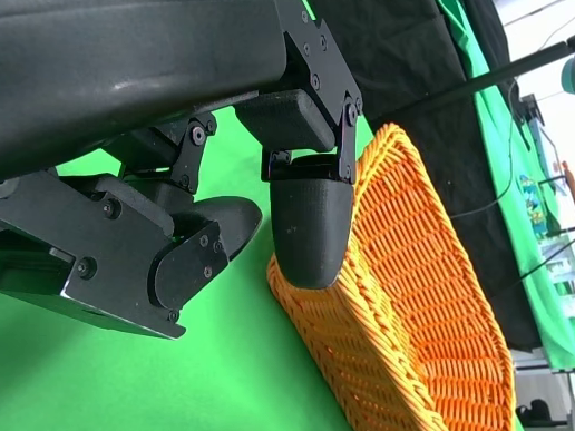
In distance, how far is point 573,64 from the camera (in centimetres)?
124.9

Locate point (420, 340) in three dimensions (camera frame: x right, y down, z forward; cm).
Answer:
(13.3, 12.5, 43.7)

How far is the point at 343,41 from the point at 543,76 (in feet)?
4.196

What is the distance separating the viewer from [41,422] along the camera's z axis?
176 mm

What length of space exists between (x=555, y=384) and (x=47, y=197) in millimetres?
2158

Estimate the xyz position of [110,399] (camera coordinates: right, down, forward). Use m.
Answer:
(-0.080, 0.083, 0.200)

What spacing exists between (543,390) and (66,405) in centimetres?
203.9

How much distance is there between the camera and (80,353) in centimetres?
19.5

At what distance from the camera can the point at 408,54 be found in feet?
2.392

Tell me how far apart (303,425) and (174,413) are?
0.109 metres

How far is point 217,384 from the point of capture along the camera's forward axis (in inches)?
9.84

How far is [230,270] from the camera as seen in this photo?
0.284 m

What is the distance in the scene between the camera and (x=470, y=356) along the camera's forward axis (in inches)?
16.95

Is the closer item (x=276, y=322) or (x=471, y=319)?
(x=276, y=322)

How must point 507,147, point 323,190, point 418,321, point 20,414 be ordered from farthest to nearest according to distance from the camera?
point 507,147 → point 418,321 → point 20,414 → point 323,190

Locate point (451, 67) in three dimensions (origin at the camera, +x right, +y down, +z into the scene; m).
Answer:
(0.276, -0.249, 0.715)

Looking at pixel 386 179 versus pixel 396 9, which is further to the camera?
pixel 396 9

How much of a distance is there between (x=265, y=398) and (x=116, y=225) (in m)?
0.222

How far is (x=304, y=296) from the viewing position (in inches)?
11.41

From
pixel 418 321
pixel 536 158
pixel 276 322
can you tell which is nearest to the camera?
pixel 276 322

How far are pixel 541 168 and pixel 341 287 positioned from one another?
117.8 cm

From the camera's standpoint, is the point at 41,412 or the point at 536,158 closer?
the point at 41,412

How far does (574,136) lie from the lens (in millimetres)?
1730
